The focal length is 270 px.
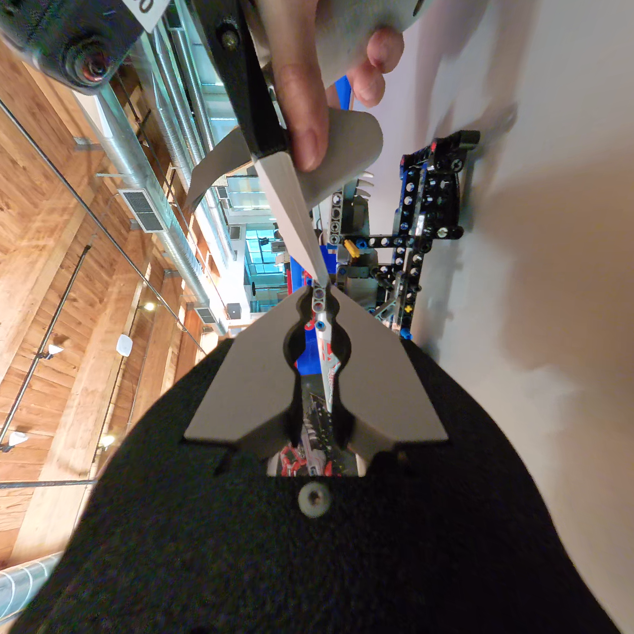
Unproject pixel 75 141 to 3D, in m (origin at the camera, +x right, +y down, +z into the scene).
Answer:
(-3.069, -2.226, 3.379)

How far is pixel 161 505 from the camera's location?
52mm

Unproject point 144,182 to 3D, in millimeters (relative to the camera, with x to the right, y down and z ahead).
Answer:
(-2198, -1713, 3395)

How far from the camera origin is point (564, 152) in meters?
0.093

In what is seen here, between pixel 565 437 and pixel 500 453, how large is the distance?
0.213 feet

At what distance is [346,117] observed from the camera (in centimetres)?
12.1

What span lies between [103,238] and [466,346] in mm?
4946

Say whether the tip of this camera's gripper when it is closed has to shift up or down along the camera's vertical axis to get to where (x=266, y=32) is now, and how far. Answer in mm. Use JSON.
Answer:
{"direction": "up", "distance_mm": 101}

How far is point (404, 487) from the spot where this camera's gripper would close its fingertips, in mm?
113

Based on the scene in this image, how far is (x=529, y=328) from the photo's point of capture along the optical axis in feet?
0.368

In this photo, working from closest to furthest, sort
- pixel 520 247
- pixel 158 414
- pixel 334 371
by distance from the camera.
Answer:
pixel 158 414
pixel 520 247
pixel 334 371

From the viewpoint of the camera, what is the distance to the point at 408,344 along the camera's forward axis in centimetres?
9.4

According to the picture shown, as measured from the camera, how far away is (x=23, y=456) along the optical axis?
253.7 cm

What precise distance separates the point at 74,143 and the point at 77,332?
2403 mm

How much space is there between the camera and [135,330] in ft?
14.664

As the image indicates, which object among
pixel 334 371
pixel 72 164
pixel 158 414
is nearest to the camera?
pixel 158 414

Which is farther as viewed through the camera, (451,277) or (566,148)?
(451,277)

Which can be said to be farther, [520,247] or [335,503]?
[520,247]

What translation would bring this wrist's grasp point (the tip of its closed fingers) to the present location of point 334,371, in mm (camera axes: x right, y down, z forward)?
(13, 53, 37)

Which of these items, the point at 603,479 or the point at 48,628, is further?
the point at 603,479

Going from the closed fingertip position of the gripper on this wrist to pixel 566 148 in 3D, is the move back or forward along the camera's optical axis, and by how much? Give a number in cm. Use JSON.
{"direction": "back", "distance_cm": 6.0}

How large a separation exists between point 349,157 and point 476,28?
9.3 centimetres

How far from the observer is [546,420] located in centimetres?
10.7

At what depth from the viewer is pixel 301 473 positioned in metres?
0.355

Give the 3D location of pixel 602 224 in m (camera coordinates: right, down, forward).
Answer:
(0.089, -0.029, 0.083)

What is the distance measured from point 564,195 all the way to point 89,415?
407.7 centimetres
